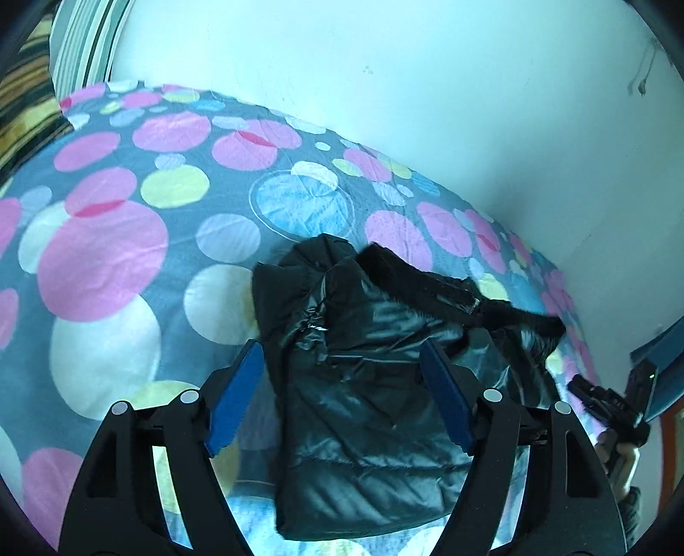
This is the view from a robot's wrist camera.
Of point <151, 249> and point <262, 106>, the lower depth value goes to point <151, 249>.
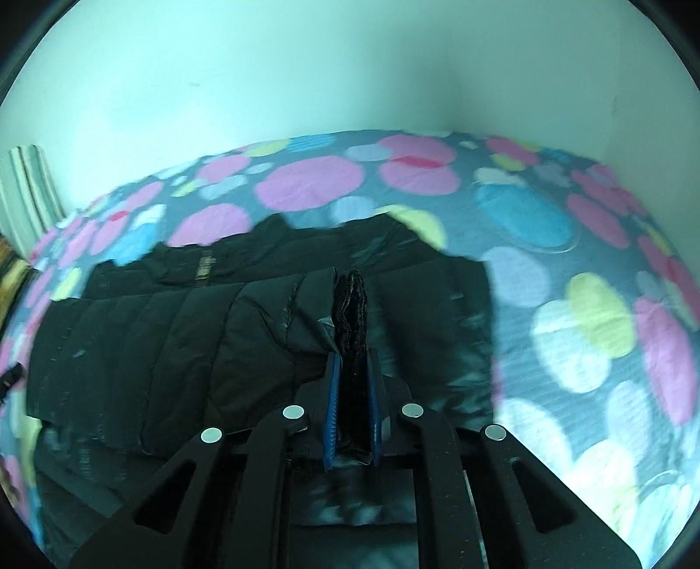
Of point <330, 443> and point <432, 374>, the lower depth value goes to point <330, 443>.
